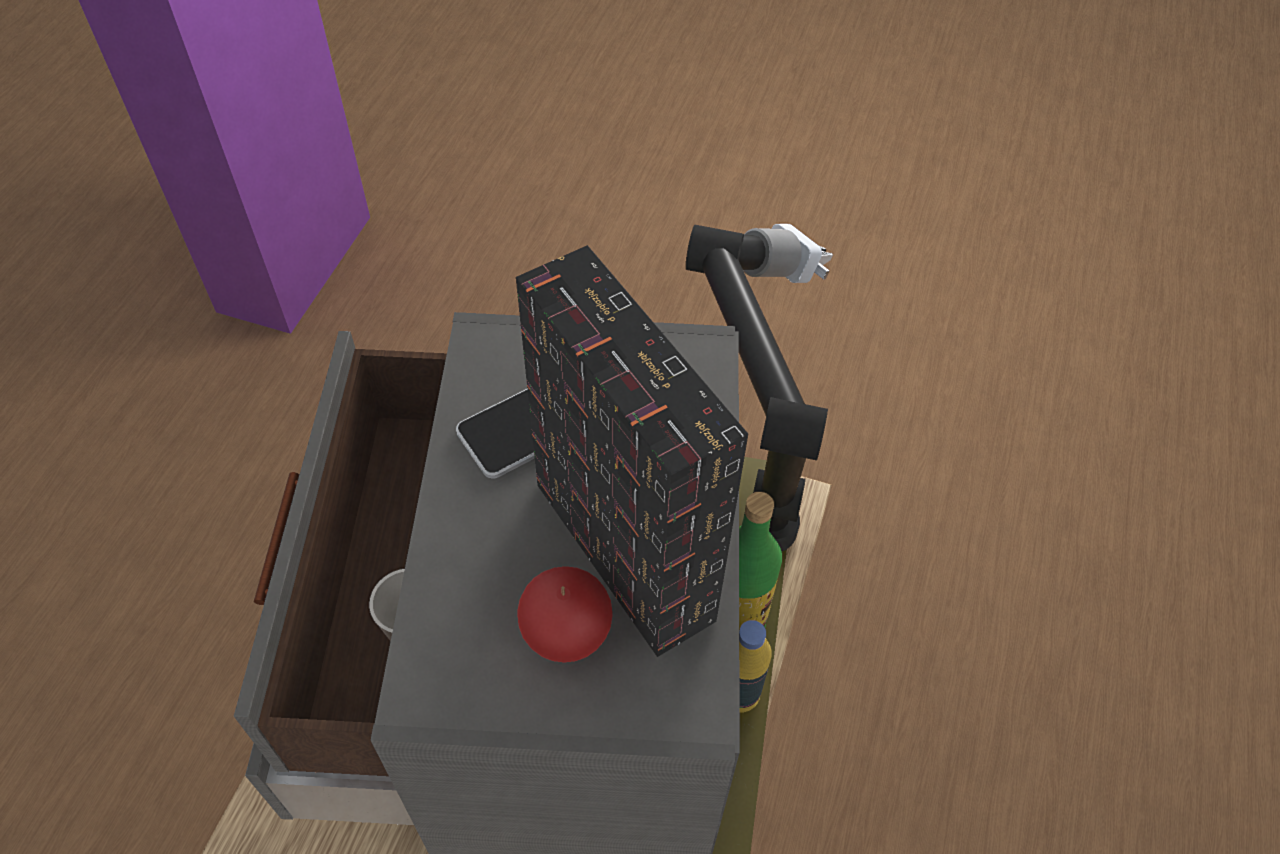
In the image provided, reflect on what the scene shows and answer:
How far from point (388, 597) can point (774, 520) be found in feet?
1.939

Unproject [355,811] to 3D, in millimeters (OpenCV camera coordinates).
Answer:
(-282, 381, 1097)

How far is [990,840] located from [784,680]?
1.599 ft

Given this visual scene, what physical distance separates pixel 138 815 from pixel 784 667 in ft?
4.239

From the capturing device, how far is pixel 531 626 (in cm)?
86.3

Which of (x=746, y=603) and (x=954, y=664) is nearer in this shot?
(x=746, y=603)

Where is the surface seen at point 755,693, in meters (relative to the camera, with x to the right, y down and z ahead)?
(0.139, 0.321, 1.334)

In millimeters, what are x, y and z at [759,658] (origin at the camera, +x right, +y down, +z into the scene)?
(137, 265, 1267)

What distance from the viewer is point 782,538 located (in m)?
1.480

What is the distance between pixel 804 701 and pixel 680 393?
167.7 cm

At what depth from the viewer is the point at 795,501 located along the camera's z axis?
1421mm

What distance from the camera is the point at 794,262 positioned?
4.766 ft

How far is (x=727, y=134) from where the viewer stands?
327.7 cm

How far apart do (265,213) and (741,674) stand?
5.799 feet

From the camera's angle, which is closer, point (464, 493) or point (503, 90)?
point (464, 493)

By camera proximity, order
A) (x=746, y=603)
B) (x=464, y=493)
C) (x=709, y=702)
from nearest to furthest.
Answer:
(x=709, y=702) → (x=464, y=493) → (x=746, y=603)

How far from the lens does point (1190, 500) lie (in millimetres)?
2563

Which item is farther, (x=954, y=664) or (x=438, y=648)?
(x=954, y=664)

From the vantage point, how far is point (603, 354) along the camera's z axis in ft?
2.426

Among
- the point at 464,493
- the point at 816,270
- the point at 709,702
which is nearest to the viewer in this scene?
the point at 709,702

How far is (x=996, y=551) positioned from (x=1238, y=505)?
1.964 feet

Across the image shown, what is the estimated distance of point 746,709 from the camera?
136.9 cm

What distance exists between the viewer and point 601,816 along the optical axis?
0.998 m
